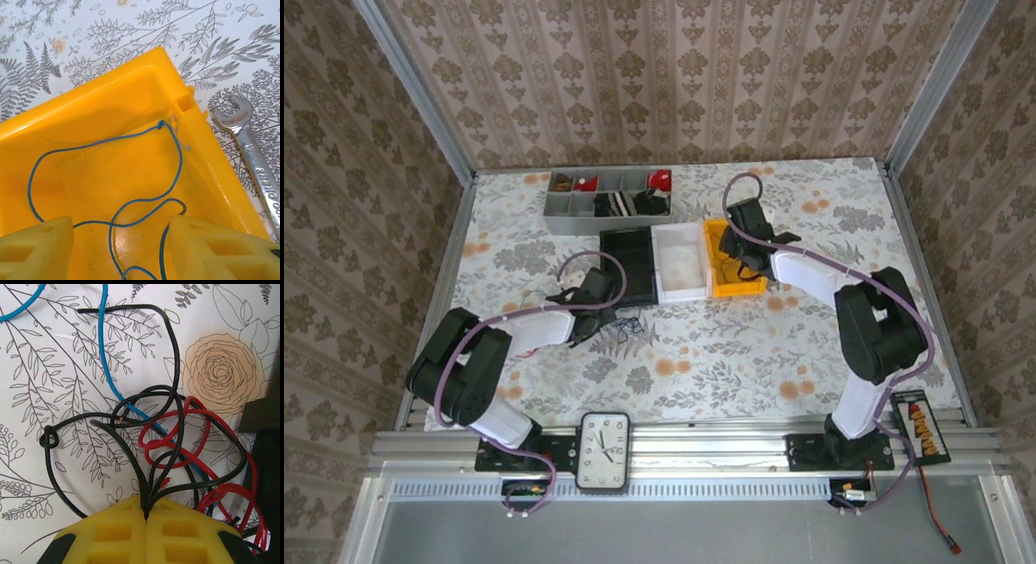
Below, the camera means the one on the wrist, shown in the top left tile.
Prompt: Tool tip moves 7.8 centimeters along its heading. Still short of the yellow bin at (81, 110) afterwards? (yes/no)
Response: No.

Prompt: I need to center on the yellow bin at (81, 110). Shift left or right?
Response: Left.

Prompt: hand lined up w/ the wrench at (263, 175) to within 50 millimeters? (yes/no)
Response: No.

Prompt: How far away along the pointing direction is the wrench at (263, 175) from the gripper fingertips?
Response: 0.059 meters.

